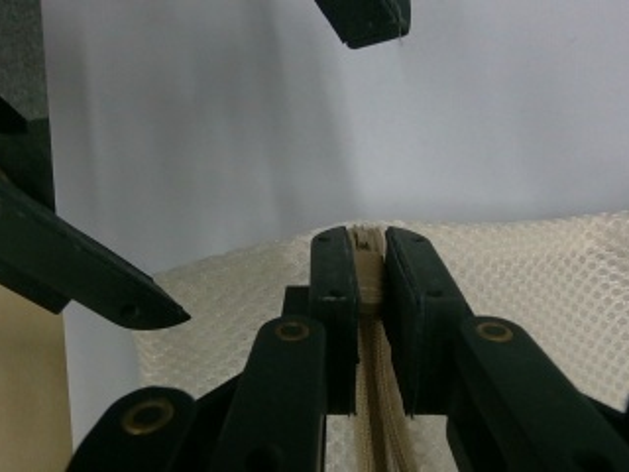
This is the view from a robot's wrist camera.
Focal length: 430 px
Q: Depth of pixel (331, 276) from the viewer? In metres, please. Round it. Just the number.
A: 0.08
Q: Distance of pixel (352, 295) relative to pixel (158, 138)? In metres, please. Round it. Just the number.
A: 0.12
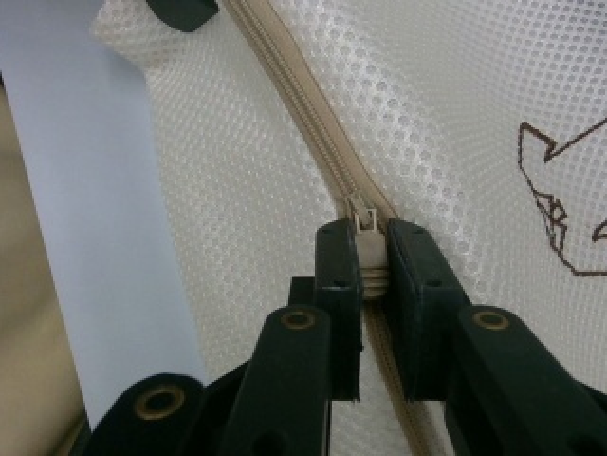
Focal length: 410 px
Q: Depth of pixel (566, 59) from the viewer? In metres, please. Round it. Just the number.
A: 0.16
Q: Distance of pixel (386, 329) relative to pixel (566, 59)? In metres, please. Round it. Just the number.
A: 0.14
